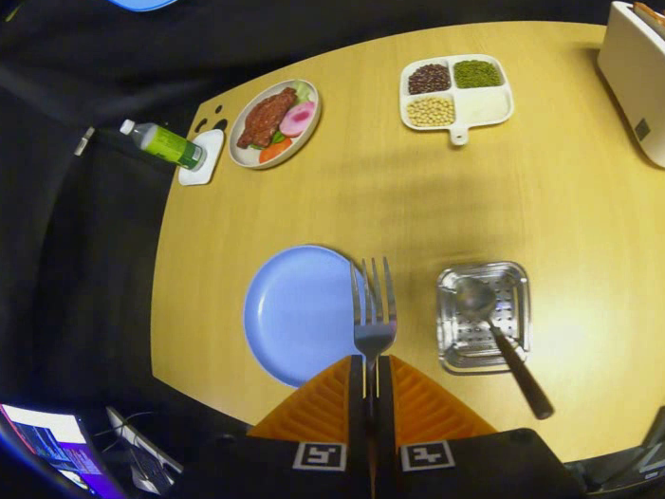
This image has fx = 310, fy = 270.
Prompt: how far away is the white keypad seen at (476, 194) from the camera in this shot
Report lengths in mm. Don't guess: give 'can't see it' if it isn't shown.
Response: can't see it

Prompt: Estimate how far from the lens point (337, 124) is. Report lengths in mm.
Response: 464

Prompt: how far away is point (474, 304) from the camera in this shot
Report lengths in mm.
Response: 268

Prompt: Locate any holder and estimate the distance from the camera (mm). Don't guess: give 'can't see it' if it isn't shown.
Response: (484, 317), 261 millimeters

